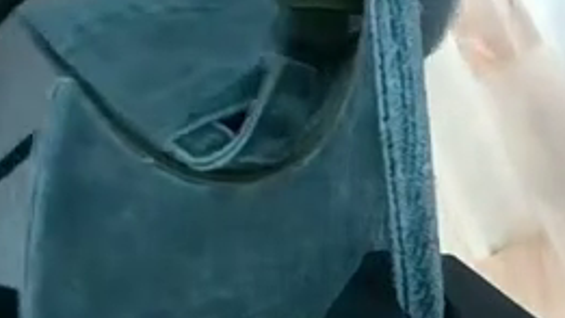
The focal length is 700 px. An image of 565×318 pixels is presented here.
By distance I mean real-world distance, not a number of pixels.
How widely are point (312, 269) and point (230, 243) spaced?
0.030 meters

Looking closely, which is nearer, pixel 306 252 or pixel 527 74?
pixel 306 252

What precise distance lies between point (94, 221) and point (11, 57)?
7.711 ft

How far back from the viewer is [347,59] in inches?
6.26

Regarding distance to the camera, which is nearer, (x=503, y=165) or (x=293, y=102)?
(x=293, y=102)

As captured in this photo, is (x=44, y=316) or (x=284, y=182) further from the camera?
(x=44, y=316)

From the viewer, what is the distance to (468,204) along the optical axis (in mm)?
388

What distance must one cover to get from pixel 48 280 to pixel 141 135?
4.6 centimetres

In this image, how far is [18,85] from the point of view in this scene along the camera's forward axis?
7.667ft

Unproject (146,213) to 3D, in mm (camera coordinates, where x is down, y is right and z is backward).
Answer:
(15, -37, -197)

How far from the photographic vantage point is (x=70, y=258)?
0.198m

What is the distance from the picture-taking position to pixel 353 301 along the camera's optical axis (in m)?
0.086

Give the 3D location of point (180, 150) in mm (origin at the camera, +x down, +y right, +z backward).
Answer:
(-2, -27, -196)

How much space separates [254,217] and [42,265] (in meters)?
0.063

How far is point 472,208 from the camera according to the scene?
386 mm

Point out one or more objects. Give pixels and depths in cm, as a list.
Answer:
- narrow stitched strip (395, 137): 9.3 cm

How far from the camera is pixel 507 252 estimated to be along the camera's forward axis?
370 mm

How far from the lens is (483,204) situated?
1.254ft
